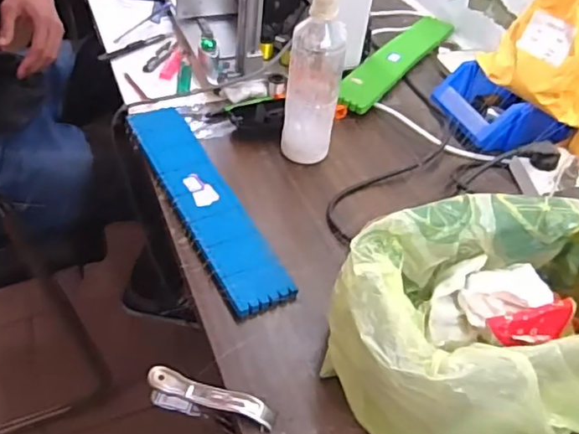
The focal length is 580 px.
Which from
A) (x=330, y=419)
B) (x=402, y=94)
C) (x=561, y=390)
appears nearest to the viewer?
(x=561, y=390)

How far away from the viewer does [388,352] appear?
0.44m

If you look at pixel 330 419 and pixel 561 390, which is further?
pixel 330 419

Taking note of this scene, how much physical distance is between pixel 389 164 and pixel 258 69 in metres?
0.23

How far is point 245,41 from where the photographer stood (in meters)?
0.78

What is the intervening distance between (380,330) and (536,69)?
17.96 inches

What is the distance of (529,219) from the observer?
54.2 centimetres

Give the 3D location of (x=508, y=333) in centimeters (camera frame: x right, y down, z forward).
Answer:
(18.2, 9.6, 49.9)

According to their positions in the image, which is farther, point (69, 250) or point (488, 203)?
point (69, 250)

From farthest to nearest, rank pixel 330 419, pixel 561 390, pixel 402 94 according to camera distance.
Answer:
1. pixel 402 94
2. pixel 330 419
3. pixel 561 390

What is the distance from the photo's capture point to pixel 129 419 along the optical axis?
1.10m

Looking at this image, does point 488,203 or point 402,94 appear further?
point 402,94

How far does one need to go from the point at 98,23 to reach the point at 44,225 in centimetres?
34.7

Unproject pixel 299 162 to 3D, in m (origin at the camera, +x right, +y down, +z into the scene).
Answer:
(0.012, -0.070, 0.729)

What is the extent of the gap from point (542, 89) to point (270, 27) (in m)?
0.41

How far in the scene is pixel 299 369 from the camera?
20.87 inches

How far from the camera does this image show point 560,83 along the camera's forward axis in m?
0.71

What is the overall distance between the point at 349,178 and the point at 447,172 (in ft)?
0.41

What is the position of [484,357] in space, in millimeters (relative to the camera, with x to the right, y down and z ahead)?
(143, 102, 438)

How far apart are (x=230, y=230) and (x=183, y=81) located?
0.31 meters

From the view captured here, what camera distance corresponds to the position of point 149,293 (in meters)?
1.25

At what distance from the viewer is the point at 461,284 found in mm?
541

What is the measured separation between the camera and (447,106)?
2.641 feet
